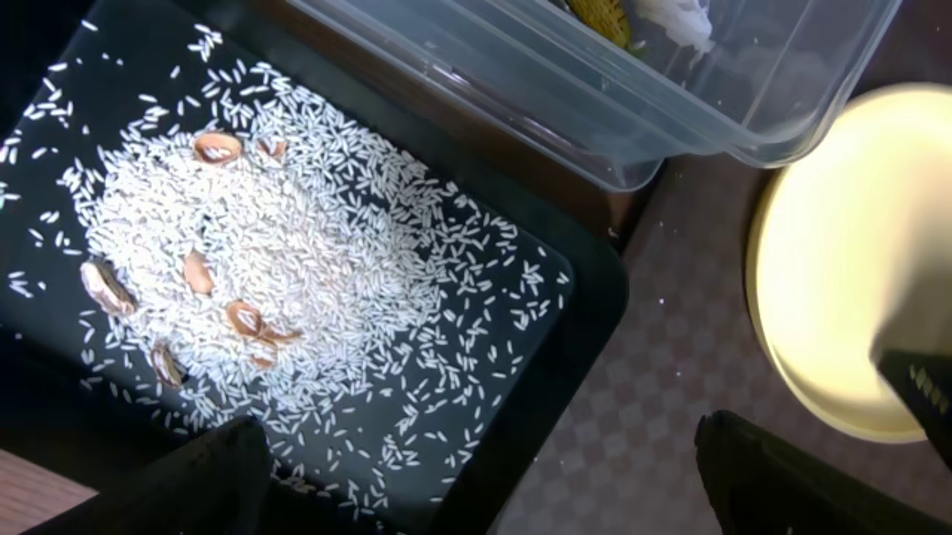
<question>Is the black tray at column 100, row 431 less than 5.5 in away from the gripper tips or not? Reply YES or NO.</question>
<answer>NO</answer>
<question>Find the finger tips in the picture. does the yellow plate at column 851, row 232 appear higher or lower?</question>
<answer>In the picture, the yellow plate at column 851, row 232 appears higher than the finger tips.</answer>
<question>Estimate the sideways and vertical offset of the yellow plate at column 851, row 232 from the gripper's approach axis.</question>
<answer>The alignment correction needed for the yellow plate at column 851, row 232 in the gripper frame is 8.1 in to the right and 1.0 in down.</answer>
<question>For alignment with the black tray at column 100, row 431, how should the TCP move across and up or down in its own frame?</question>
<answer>Aligning the claw with the black tray at column 100, row 431 in the gripper frame takes 6.5 in to the left and 3.3 in down.</answer>
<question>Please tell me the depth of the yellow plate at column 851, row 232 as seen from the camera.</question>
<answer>The camera is 10.4 in from the yellow plate at column 851, row 232.</answer>
